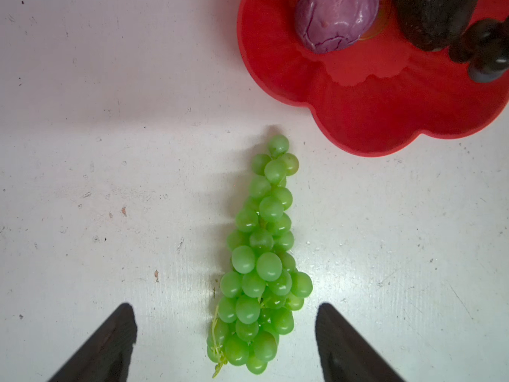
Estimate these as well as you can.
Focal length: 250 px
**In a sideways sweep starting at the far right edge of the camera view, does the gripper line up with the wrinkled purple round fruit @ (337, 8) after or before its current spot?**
Before

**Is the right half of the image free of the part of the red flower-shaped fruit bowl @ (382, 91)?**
No

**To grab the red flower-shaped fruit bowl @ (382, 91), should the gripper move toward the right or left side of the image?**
Right

